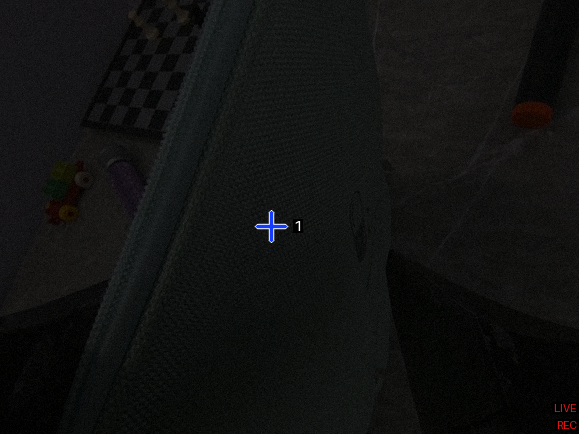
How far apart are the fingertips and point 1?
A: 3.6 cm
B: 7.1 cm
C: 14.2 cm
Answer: B
